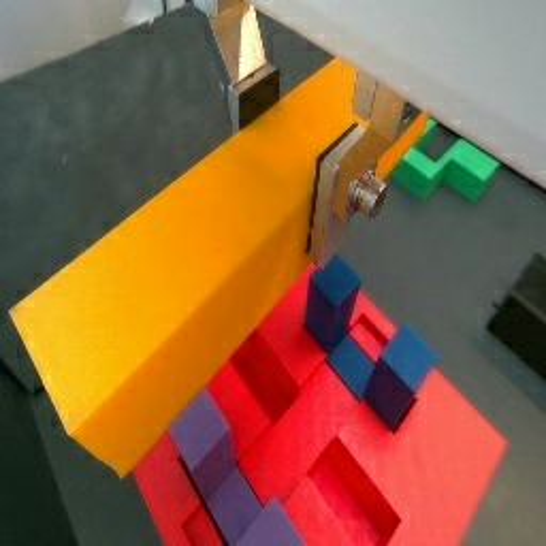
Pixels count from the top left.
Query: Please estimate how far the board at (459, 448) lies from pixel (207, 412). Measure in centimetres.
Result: 19.7
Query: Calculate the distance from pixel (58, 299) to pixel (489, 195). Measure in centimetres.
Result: 55.0
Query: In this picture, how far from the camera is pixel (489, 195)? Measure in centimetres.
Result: 48.1
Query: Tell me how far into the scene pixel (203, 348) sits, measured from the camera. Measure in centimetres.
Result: 11.9
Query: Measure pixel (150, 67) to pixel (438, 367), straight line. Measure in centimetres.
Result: 40.2
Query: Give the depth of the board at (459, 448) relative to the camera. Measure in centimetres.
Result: 25.9
